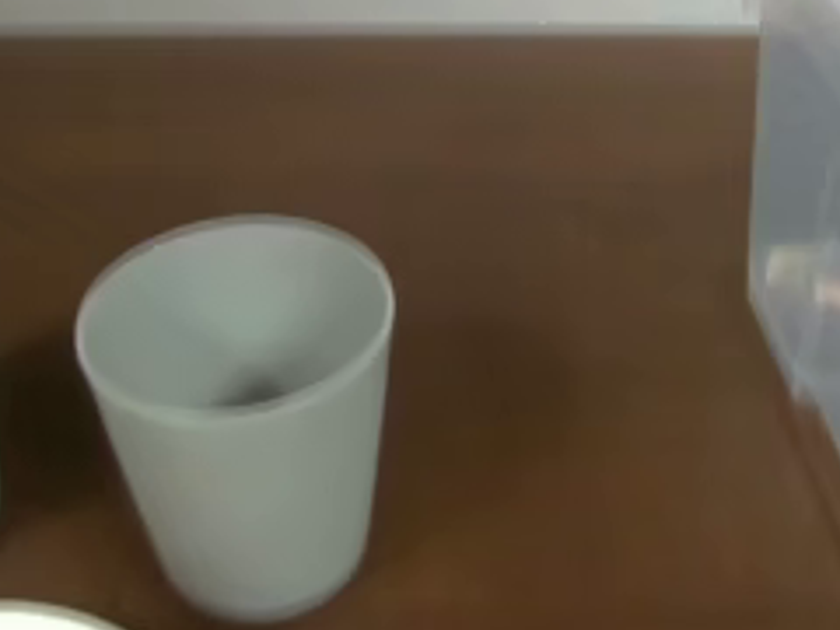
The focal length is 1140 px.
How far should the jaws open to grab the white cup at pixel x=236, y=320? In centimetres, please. approx. 6.6 centimetres
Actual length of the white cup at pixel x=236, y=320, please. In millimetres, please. approx. 102 millimetres
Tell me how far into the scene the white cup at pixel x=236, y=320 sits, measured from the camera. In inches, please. approx. 12.5 inches
